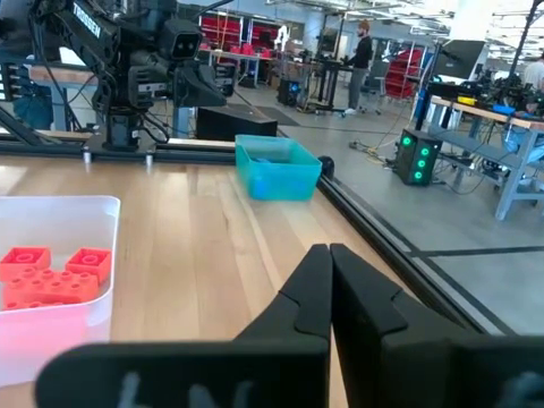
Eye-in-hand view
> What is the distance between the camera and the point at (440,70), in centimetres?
The point at (440,70) sits about 397.5 centimetres away.
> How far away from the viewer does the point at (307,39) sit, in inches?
I'd say 199.3 inches.
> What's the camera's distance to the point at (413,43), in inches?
Approximately 188.6 inches.
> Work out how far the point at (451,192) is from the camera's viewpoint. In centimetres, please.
Somewhere near 332.7 centimetres.
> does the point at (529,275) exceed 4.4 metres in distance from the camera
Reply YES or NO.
NO.
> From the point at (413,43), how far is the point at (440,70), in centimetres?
Around 104.7 centimetres.
